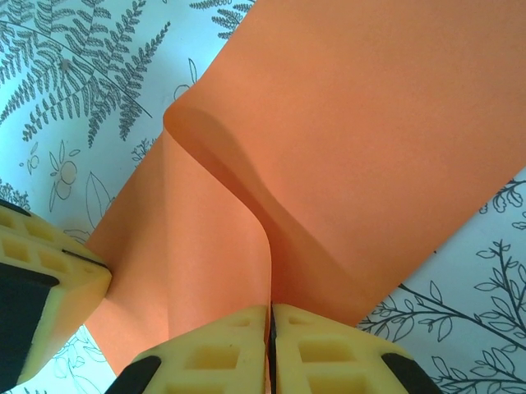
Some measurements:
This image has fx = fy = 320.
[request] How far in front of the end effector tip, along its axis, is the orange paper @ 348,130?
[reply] Approx. 0.025 metres.
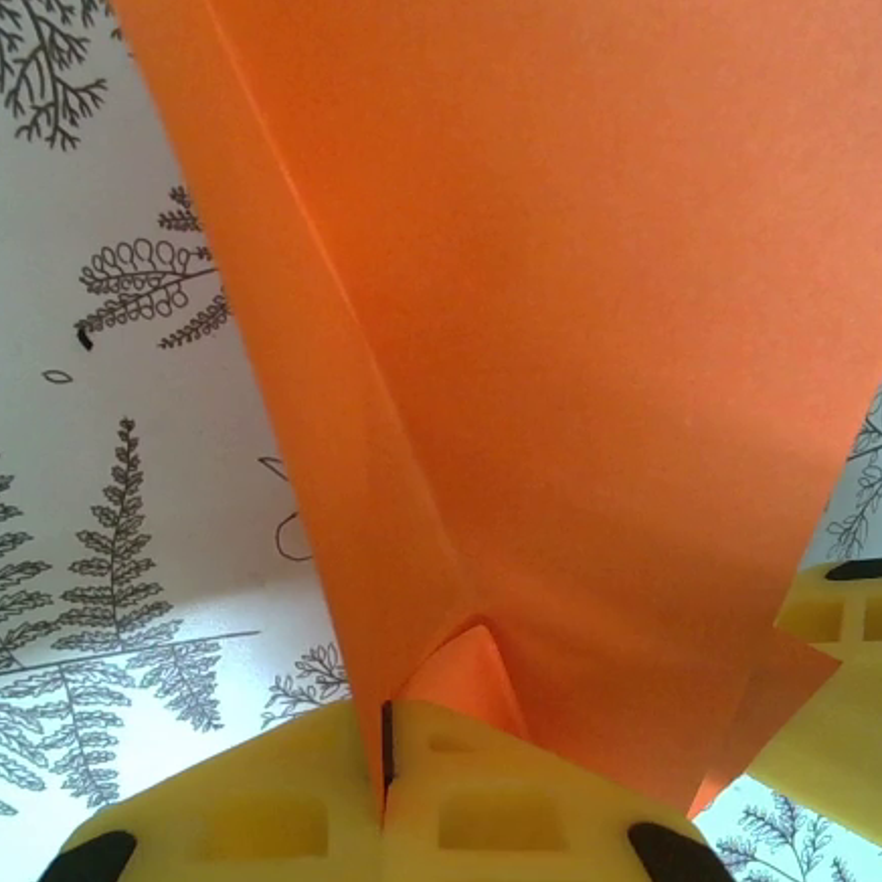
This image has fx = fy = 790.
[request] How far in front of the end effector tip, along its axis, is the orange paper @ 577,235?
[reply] Approx. 0.025 metres.
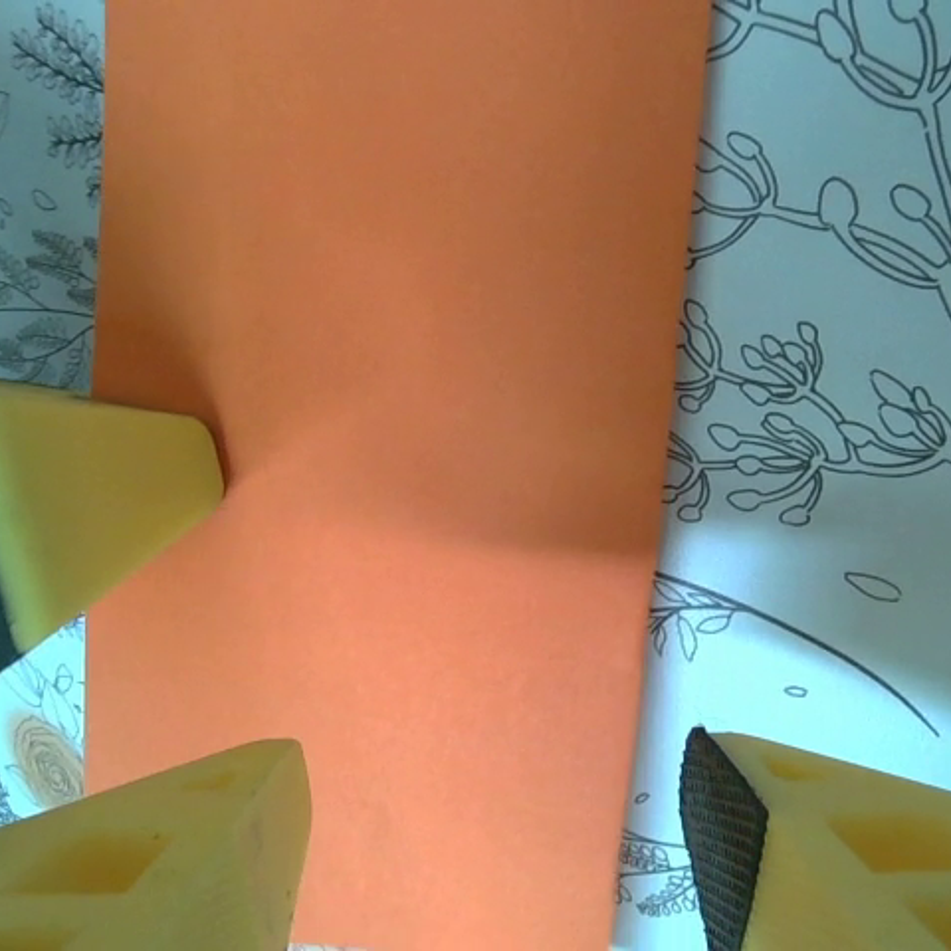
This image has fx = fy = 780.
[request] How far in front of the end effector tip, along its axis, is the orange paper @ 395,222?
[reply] Approx. 0.050 metres.
